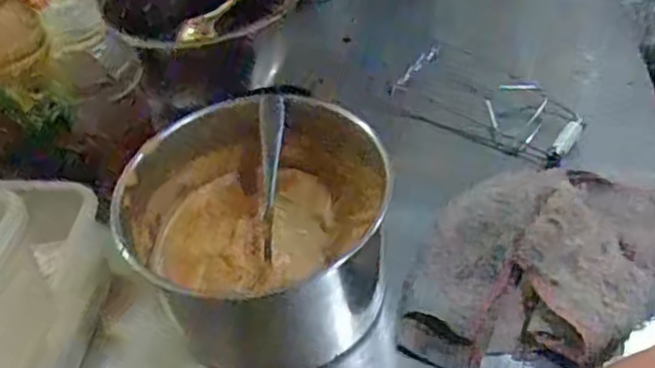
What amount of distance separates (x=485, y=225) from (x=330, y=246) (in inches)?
5.09

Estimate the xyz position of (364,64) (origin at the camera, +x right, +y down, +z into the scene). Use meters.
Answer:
(0.049, -0.158, 0.865)

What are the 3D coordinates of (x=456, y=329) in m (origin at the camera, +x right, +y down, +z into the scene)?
(0.097, 0.110, 0.494)

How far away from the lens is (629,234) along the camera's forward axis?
20.51 inches

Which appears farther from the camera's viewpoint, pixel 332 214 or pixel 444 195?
pixel 444 195

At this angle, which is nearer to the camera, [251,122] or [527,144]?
[251,122]

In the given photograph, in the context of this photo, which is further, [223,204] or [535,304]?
[223,204]

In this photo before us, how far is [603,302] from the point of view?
470 millimetres

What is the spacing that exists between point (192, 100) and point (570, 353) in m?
0.447

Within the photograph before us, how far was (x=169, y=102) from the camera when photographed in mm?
683

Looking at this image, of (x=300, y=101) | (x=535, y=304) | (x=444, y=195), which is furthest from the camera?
(x=444, y=195)

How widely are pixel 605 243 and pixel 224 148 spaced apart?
317mm

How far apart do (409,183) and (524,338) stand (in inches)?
7.83

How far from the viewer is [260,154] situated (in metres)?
0.550

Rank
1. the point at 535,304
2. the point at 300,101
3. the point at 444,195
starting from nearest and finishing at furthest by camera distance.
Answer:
the point at 535,304 < the point at 300,101 < the point at 444,195

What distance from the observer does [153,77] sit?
67.5 cm

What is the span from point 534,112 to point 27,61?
479mm

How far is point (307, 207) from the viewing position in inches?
21.73

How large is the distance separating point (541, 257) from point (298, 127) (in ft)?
0.719

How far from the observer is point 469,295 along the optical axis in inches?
19.67

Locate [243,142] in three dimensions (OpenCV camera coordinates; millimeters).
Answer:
(-70, -35, 552)

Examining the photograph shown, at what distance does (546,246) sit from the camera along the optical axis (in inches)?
19.35

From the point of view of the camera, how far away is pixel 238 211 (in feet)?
1.792
